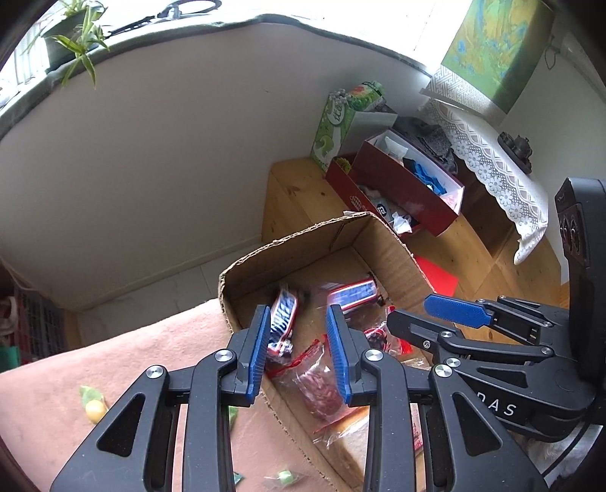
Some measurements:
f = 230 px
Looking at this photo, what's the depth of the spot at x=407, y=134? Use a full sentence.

From the lens, the spot at x=407, y=134 is about 65.9 cm away.

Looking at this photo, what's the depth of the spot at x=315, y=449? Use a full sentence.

From the lens, the spot at x=315, y=449 is about 15.1 cm away.

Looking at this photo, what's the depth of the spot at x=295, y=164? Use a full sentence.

From the lens, the spot at x=295, y=164 is about 72.6 cm away.

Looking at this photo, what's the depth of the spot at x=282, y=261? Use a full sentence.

From the lens, the spot at x=282, y=261 is about 21.5 cm away.

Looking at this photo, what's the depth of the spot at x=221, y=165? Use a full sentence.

From the lens, the spot at x=221, y=165 is about 60.3 cm away.

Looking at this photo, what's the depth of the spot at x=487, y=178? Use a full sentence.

From the lens, the spot at x=487, y=178 is about 66.0 cm away.

